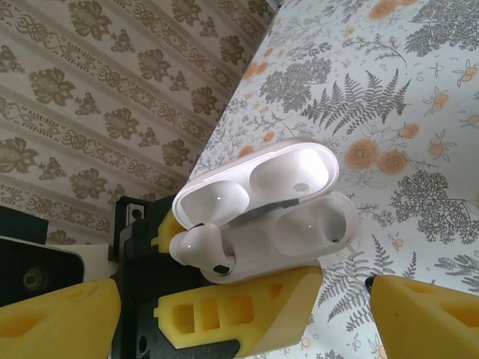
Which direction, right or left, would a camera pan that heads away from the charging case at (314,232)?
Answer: left
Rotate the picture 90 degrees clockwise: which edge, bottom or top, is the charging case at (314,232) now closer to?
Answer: bottom
